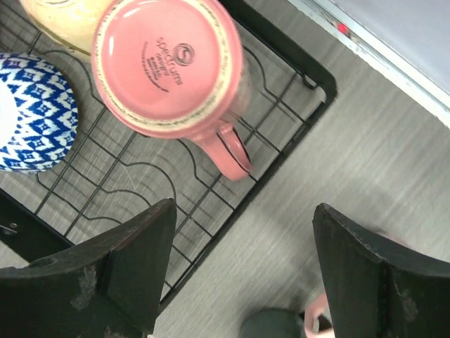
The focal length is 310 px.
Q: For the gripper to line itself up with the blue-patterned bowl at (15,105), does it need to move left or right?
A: Left.
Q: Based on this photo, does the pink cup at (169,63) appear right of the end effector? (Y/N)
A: N.
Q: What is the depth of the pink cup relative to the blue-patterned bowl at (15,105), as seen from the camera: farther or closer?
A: Closer.
